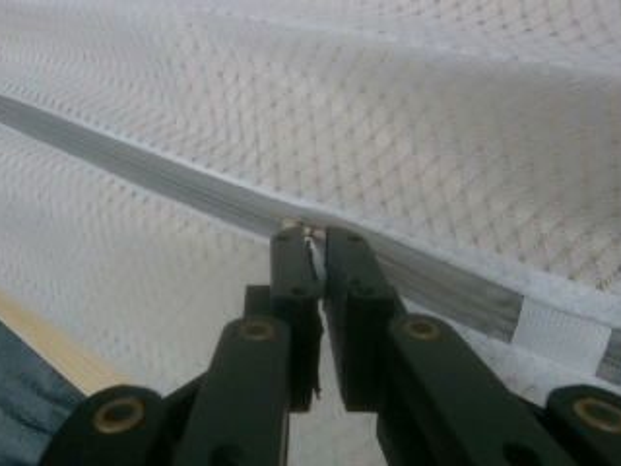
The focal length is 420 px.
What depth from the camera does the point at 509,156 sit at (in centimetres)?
12.1

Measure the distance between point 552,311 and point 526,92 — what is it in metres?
0.058

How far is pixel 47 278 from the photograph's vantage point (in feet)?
0.654

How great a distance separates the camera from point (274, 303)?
0.078 meters

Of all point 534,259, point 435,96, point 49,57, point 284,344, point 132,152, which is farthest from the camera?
point 49,57

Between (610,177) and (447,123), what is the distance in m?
0.044

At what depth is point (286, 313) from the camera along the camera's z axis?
0.078 metres

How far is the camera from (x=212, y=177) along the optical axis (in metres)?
0.173

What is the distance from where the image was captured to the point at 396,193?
138 millimetres

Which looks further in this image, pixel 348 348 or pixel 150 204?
pixel 150 204

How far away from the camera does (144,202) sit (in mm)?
180

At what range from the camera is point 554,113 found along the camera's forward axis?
0.113 metres

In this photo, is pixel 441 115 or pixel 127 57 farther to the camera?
pixel 127 57

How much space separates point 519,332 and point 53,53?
0.814ft

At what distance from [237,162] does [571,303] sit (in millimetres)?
121

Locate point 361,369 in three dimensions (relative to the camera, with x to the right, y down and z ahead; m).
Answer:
(0.009, 0.025, 0.078)

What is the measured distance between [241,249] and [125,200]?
0.204 feet

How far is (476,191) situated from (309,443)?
0.334ft

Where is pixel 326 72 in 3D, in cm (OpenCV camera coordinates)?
(0.6, -6.0, 15.8)

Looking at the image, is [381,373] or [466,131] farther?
[466,131]

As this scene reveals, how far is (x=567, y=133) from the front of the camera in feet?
0.367

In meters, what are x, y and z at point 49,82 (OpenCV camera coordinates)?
(-0.138, -0.080, 0.212)

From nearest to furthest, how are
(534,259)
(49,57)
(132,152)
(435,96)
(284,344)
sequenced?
(284,344)
(534,259)
(435,96)
(132,152)
(49,57)
